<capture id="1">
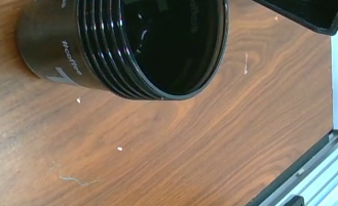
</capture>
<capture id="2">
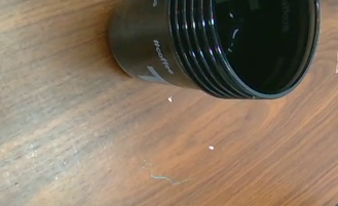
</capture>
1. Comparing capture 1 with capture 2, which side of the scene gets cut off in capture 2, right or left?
Right
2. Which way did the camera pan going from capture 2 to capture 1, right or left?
Right
